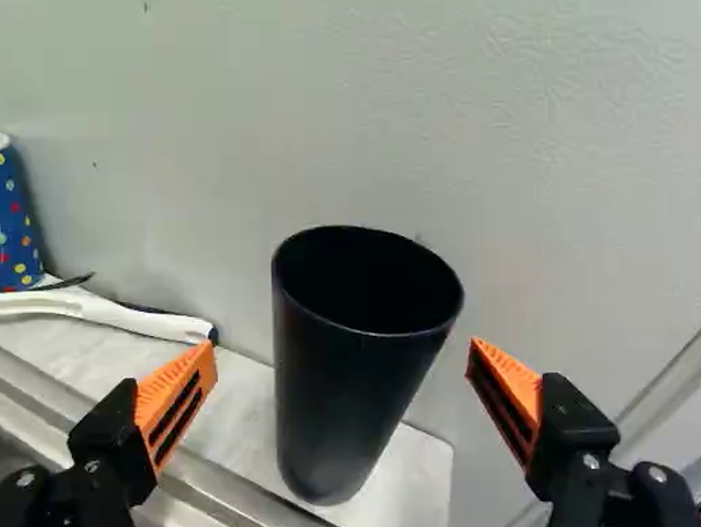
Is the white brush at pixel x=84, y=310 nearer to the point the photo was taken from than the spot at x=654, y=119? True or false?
false
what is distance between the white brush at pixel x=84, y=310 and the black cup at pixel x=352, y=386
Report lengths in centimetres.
29.5cm
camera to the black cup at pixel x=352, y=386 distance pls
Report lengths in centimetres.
13.1cm
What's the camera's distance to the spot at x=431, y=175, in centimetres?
18.2cm
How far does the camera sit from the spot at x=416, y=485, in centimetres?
23.1cm
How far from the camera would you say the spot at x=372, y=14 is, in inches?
6.3in
